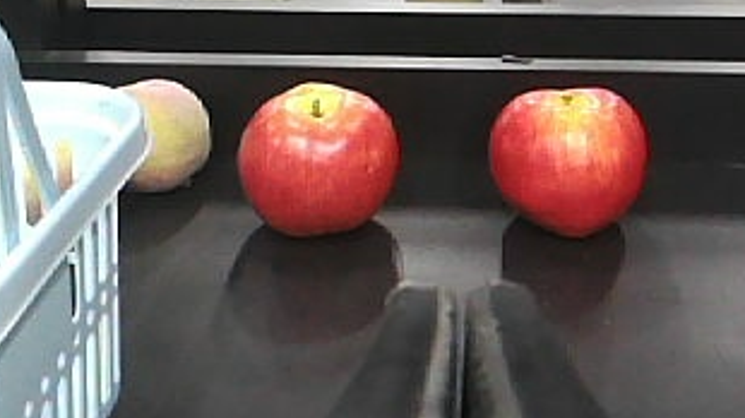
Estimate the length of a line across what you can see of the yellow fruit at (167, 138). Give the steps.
Physical span ≈ 7.2 cm
Edge pixels: (163, 81), (171, 189)
Span in the image = sqrt((171 - 163)^2 + (189 - 81)^2) = 108 px
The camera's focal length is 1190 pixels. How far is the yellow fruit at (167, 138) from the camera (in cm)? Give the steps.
Depth = focal length * physical span / span in the image = 1190 * 7.2 / 108 = 79.3 cm
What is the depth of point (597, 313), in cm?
65.5
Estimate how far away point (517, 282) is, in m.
0.683
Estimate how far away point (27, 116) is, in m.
0.414
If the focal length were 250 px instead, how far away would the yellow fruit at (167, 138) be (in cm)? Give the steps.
Depth = focal length * physical span / span in the image = 250 * 7.2 / 108 = 16.7 cm
